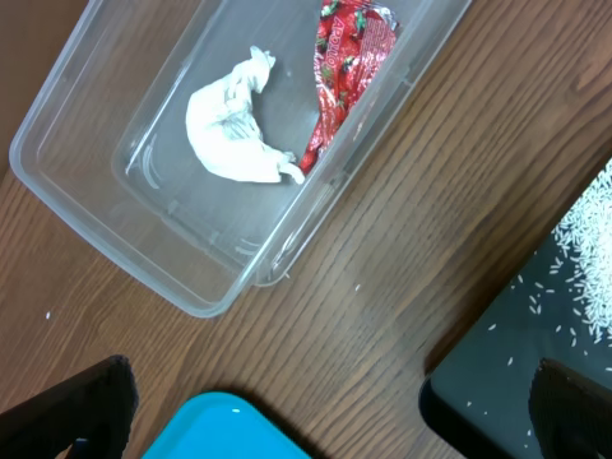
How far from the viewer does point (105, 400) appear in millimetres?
86

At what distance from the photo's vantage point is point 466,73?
1.016 feet

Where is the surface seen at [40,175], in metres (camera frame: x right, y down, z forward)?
(-0.175, -0.036, 0.281)

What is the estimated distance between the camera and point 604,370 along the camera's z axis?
0.938 feet

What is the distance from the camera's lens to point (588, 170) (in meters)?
0.291

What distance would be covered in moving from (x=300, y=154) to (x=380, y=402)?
0.687 feet

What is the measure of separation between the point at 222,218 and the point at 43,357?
0.228 m

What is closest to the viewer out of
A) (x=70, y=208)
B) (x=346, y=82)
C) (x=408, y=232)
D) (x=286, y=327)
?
(x=70, y=208)

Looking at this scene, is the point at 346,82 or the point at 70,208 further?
the point at 346,82

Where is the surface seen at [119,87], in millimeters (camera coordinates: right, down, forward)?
(-145, -111, 328)

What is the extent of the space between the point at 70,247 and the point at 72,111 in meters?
0.154

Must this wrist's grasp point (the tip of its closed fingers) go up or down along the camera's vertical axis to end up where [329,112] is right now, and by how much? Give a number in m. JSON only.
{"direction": "up", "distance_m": 0.120}

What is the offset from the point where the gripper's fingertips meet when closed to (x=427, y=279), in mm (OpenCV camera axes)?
(90, 5, 224)

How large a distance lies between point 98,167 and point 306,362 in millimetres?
232

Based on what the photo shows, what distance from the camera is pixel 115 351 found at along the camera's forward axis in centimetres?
38.7

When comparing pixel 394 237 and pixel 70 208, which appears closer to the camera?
pixel 70 208

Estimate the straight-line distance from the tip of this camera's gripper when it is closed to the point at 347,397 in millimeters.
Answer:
262

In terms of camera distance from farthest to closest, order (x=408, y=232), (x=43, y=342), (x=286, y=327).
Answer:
(x=43, y=342) > (x=286, y=327) > (x=408, y=232)

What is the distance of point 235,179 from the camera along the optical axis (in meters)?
0.328

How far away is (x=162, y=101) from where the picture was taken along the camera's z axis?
0.363 metres

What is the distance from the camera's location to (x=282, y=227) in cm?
23.8

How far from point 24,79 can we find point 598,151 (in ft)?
1.559

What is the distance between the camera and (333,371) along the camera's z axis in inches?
13.28

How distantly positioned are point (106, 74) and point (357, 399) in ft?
1.025

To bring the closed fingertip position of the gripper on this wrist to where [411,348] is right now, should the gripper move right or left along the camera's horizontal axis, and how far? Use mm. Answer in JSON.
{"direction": "right", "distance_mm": 78}

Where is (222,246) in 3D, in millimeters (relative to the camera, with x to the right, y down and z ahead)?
(-70, 14, 354)

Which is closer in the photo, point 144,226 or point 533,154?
point 533,154
